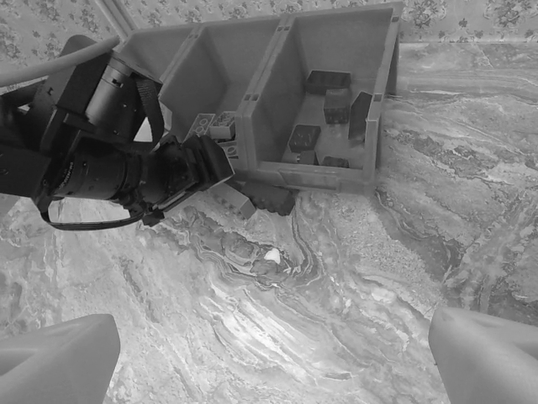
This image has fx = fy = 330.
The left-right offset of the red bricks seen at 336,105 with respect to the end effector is 4 inches to the right.
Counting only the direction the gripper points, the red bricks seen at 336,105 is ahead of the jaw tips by 16 inches.
